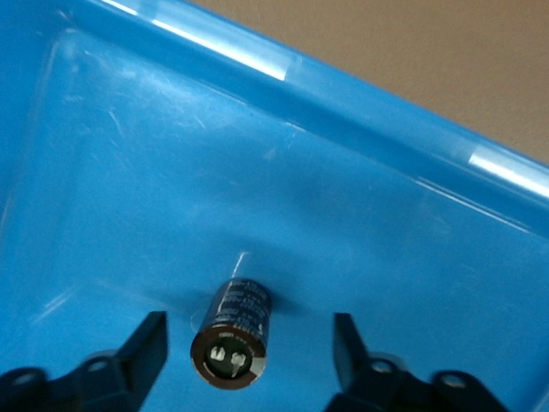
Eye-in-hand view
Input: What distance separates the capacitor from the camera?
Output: about 5.4 inches
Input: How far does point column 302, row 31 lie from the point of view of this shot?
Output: about 6.0 inches
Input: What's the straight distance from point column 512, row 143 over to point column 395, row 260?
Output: about 2.9 inches
